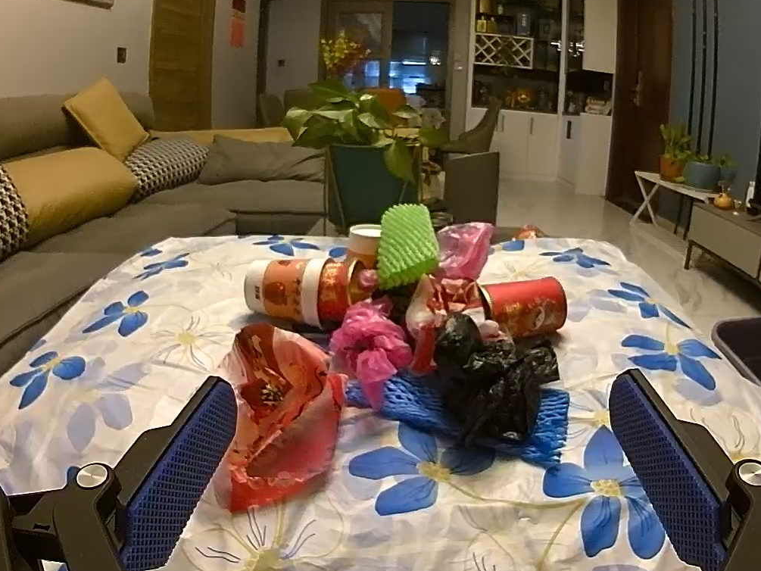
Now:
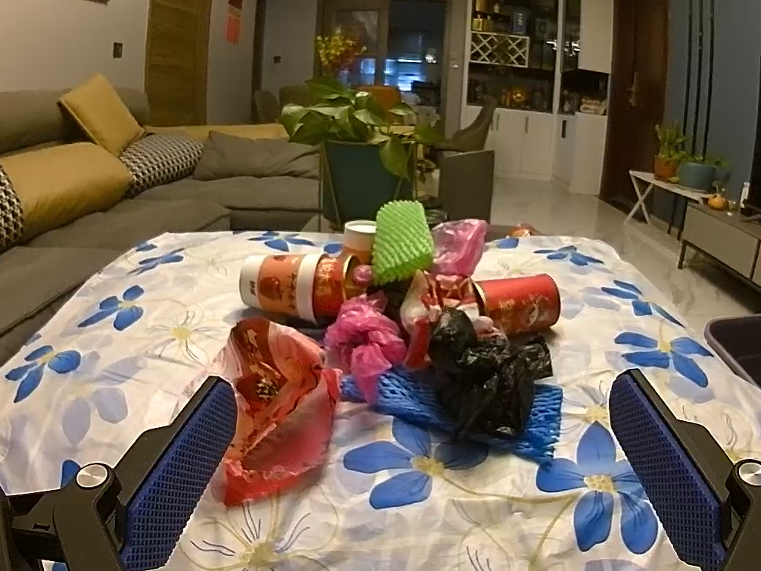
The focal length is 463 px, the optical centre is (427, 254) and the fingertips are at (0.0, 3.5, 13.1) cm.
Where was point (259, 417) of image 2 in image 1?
[264, 423]
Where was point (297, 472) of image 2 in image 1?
[303, 479]
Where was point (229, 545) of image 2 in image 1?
[234, 552]
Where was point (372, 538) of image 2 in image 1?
[378, 544]
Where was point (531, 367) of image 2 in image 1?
[538, 371]
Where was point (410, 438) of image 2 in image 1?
[416, 444]
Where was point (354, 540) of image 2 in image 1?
[360, 546]
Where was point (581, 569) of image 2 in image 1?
out of view
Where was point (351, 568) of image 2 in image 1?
out of view
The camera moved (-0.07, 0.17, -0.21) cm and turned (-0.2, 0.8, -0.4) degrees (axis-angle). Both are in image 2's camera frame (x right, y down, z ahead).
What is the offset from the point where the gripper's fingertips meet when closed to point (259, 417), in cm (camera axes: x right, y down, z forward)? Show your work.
In image 1: (264, 423)
Lens distortion: too large to triangulate
Depth ≈ 27.2 cm
Right of the camera ≈ -10.8 cm
Down from the camera ≈ 10.5 cm
Offset = (right, down, depth) - fingertips = (-10.8, 10.5, 27.2) - (0.0, 3.5, 13.1) = (-10.8, 7.0, 14.1) cm
Would closing now pinch that exact spot? no
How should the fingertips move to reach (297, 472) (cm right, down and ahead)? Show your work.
In image 1: (303, 479)
Lens distortion: too large to triangulate
Depth ≈ 25.4 cm
Right of the camera ≈ -7.9 cm
Down from the camera ≈ 13.4 cm
Offset = (right, down, depth) - fingertips = (-7.9, 13.4, 25.4) - (0.0, 3.5, 13.1) = (-7.9, 9.9, 12.3) cm
Would closing now pinch that exact spot? no
